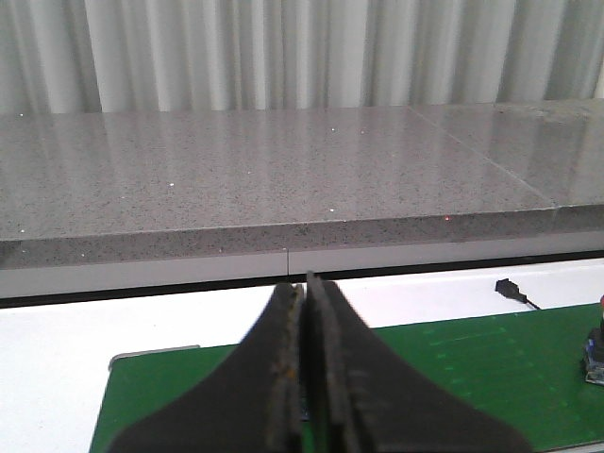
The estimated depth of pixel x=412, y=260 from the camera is 66.8 cm.
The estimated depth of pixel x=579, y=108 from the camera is 116.9 cm.
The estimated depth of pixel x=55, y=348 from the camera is 52.6 cm.
